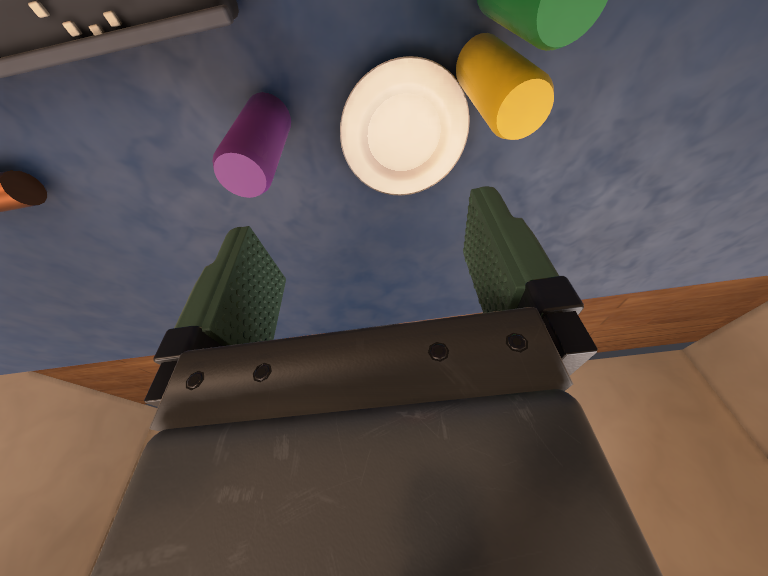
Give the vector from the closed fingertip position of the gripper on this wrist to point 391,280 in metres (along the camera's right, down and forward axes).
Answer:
(0.020, 0.012, 0.273)

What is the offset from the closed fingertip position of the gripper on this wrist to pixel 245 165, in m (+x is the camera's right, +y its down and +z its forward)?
(-0.073, -0.050, 0.031)

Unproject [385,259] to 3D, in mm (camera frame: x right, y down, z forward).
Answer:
(2, -39, 365)

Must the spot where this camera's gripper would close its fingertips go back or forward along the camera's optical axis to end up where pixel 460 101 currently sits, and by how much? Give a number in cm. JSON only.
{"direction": "forward", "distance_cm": 8.4}

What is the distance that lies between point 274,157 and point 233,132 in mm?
25

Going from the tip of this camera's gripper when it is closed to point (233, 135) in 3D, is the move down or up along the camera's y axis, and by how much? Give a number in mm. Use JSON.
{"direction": "up", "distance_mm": 69}

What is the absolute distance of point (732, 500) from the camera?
7.016ft

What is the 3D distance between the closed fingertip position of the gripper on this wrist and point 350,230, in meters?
0.20

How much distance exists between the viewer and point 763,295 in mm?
2039

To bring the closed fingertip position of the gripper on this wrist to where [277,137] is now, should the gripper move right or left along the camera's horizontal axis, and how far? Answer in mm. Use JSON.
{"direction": "left", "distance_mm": 65}

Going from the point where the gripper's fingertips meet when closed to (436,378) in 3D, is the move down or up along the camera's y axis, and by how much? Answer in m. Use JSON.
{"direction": "down", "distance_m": 0.043}

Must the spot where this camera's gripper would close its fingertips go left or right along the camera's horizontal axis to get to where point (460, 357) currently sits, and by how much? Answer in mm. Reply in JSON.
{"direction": "right", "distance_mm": 26}

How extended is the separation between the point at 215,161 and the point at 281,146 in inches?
2.06

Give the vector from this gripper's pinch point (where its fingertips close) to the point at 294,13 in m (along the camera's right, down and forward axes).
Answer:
(-0.049, -0.156, 0.047)

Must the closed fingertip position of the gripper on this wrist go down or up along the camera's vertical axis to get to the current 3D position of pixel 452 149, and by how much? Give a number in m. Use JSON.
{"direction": "up", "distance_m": 0.101}

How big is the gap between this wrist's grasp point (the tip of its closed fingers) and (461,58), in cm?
16.5

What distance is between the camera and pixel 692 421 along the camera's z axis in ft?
8.11

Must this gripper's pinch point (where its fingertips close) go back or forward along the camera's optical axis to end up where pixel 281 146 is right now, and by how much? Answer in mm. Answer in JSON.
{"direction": "forward", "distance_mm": 65}

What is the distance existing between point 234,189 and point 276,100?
0.09 metres

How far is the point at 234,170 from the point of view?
16.2 centimetres
